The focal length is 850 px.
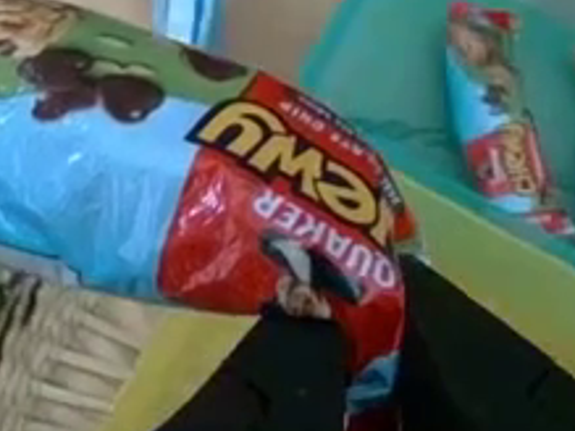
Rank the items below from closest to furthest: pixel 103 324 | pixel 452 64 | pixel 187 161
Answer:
1. pixel 187 161
2. pixel 103 324
3. pixel 452 64

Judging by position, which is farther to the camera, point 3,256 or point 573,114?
point 573,114

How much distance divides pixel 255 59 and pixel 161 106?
326mm

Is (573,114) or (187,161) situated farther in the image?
(573,114)

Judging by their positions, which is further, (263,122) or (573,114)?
(573,114)

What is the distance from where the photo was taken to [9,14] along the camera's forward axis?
0.348ft

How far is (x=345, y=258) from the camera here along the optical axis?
93mm

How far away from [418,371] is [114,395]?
0.289 metres

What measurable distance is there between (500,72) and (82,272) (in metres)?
0.343

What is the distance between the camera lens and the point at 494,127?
39.5cm

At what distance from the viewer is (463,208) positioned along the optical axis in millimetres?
332

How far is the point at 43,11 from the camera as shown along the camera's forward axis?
0.352 ft

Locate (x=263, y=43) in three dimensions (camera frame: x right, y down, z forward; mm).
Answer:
(-12, -87, 422)

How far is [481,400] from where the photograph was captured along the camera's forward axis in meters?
0.070

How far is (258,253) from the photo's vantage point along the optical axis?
9.4cm

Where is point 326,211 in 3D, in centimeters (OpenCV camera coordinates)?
(0.4, -0.1, 9.5)

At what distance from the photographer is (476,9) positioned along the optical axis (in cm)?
43.1

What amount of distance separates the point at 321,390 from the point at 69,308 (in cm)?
29.4

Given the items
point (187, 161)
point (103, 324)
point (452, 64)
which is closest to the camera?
point (187, 161)

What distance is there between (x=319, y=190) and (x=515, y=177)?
30.7 centimetres

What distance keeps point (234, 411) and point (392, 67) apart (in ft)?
1.234

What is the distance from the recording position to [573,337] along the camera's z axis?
36.7 centimetres

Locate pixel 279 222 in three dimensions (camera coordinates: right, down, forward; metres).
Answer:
(-0.001, 0.001, 0.094)
